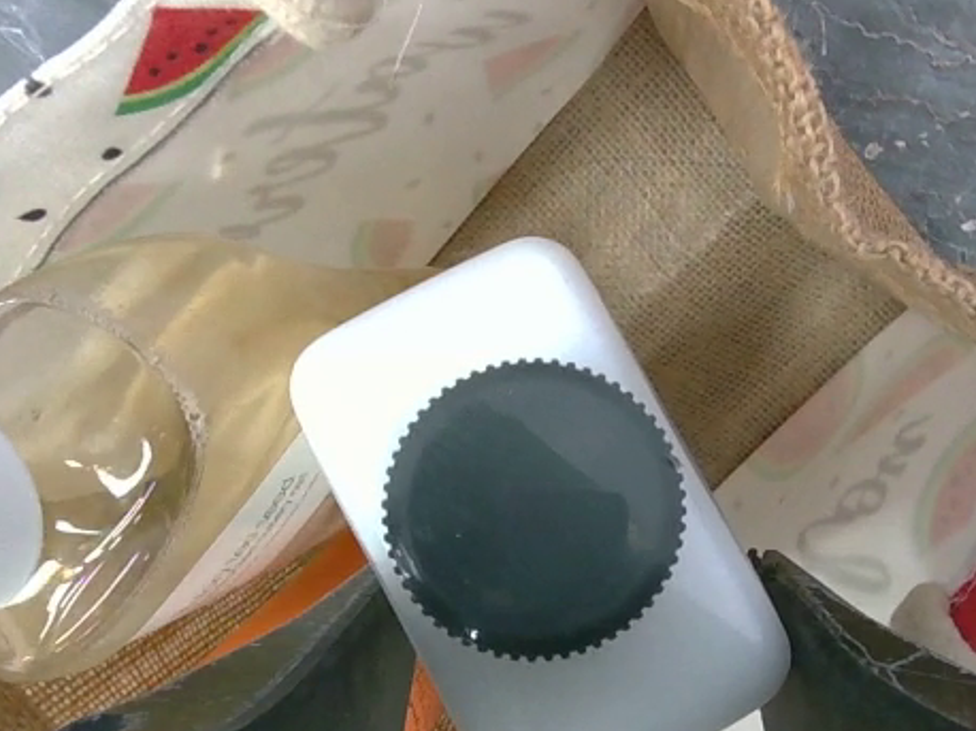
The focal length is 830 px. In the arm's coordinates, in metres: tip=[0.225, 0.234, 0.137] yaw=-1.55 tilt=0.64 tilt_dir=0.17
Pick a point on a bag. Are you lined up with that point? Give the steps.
Bag: at (619, 139)
Going straight down, the gripper lands at: (581, 578)
Offset right in the picture ≈ -0.004 m
Offset up in the picture ≈ 0.089 m
Picture right, in the arm's axes = (cos(yaw), sin(yaw)) = (cos(-1.55), sin(-1.55)) = (0.021, -1.000)
Picture up, in the arm's axes = (-sin(yaw), cos(yaw)) = (1.000, 0.021)
Move = offset right * picture right + offset up * picture up = -0.004 * (0.021, -1.000) + 0.089 * (1.000, 0.021) = (0.089, 0.006) m
Goal = tip + move = (0.225, 0.234) + (0.089, 0.006) = (0.314, 0.240) m
Distance to move = sqrt(0.089^2 + 0.006^2) = 0.089 m
Lined up (within 0.02 m)? 0.089 >= 0.02, so no
